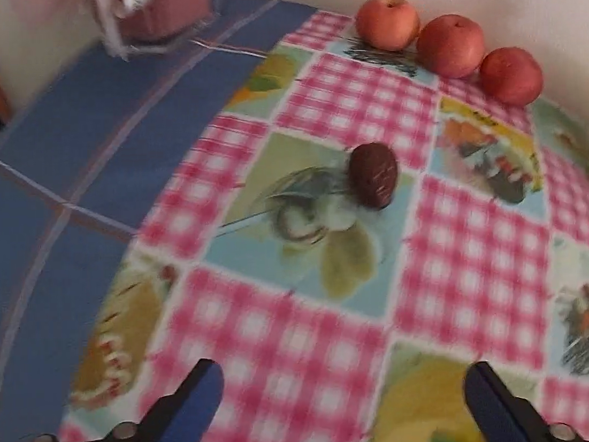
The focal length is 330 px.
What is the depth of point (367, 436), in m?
0.16
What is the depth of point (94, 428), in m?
0.13
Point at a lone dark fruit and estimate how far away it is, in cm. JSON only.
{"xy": [373, 174], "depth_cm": 19.3}
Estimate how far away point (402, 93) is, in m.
0.26
